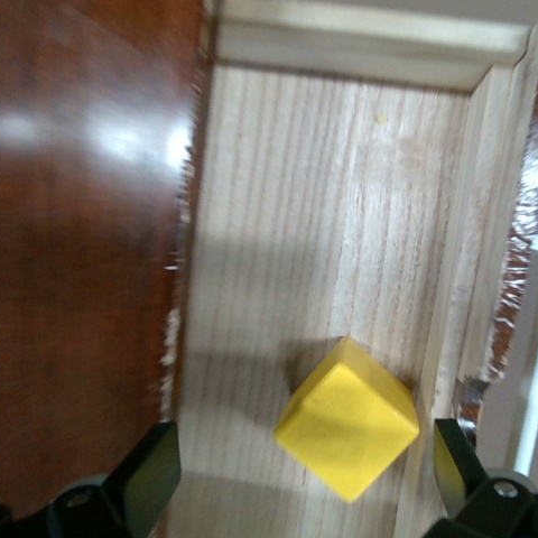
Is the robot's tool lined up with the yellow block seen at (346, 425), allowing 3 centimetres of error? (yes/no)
yes

